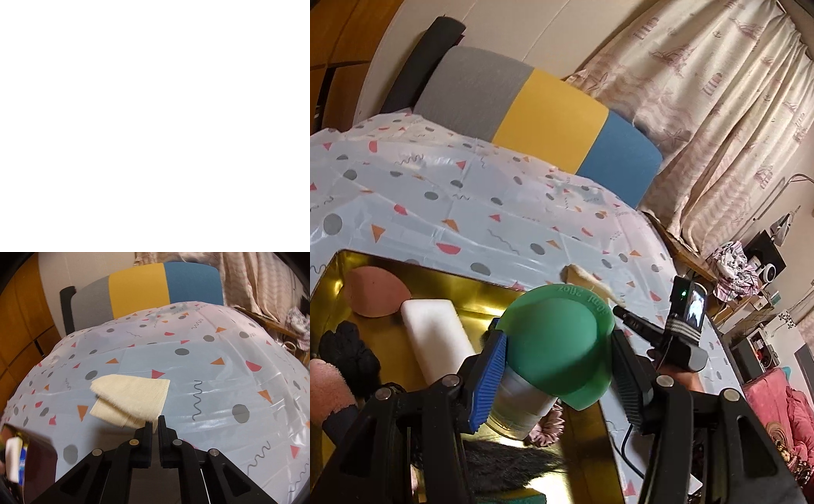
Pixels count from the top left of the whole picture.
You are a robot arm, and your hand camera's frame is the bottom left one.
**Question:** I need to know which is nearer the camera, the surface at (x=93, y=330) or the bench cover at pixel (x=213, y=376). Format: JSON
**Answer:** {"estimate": "bench cover at pixel (x=213, y=376)"}

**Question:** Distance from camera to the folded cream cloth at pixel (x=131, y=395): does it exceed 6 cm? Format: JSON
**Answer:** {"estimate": true}

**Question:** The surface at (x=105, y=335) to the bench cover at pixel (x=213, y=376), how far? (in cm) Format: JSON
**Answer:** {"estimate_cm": 39.3}

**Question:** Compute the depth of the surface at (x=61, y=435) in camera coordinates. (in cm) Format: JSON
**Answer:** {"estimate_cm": 13.4}

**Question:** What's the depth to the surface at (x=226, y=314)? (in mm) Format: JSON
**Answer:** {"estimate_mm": 300}

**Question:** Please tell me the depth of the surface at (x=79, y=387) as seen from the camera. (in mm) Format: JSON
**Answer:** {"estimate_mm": 205}

